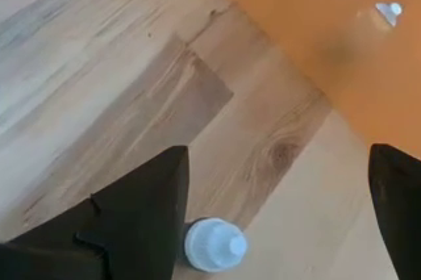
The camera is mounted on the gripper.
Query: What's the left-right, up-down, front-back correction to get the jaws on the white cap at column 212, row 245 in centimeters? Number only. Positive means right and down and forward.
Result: (-2.0, 3.8, 1.6)
